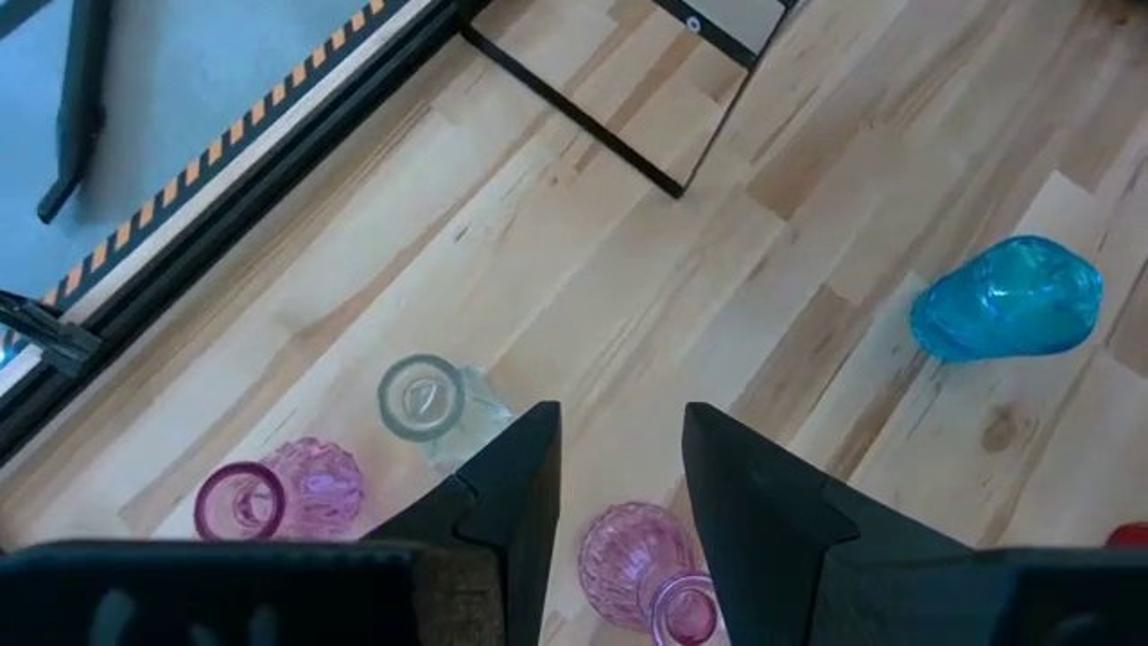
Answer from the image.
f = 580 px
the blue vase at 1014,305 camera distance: 32.2 cm
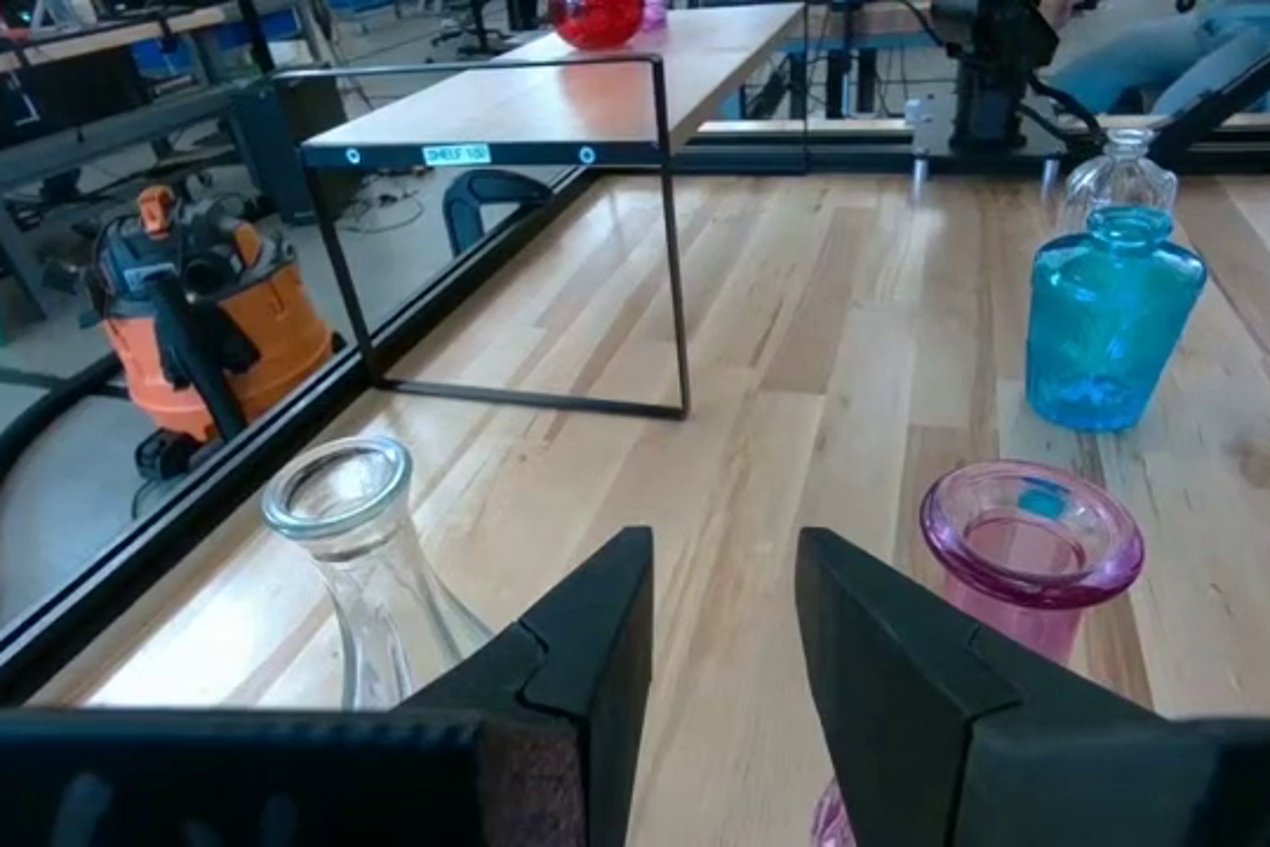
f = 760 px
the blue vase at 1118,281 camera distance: 33.2 cm
